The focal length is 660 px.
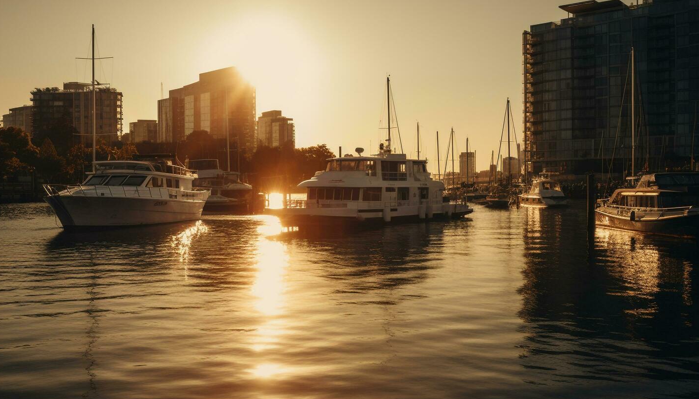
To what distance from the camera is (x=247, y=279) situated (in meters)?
22.8

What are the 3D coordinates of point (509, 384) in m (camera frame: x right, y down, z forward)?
(2.53, 2.94, 10.50)

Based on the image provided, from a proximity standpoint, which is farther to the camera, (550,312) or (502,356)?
(550,312)

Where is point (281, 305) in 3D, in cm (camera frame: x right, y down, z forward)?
(-184, 287, 1766)

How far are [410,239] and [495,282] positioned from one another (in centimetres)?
1701

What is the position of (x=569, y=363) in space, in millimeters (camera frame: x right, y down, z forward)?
(3912, 2933, 11872)

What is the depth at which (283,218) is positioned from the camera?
46088mm

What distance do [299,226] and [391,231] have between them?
6452mm

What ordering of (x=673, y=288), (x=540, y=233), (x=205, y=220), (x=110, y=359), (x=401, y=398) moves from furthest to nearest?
(x=205, y=220)
(x=540, y=233)
(x=673, y=288)
(x=110, y=359)
(x=401, y=398)

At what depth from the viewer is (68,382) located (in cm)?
1039

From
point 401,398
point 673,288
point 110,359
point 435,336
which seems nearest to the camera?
point 401,398

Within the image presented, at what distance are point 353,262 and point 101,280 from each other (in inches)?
416

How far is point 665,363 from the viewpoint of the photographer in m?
12.0

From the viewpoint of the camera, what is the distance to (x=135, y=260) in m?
28.4

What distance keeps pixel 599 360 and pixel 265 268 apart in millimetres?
15704

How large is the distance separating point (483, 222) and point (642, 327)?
45.0 m

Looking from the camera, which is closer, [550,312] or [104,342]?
[104,342]

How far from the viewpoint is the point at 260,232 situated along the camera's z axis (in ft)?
149

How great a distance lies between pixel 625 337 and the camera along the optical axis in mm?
14147

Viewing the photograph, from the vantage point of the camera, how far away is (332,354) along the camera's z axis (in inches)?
487

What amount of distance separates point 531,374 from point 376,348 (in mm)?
3077

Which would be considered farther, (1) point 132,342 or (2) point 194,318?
(2) point 194,318

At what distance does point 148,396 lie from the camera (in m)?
9.70
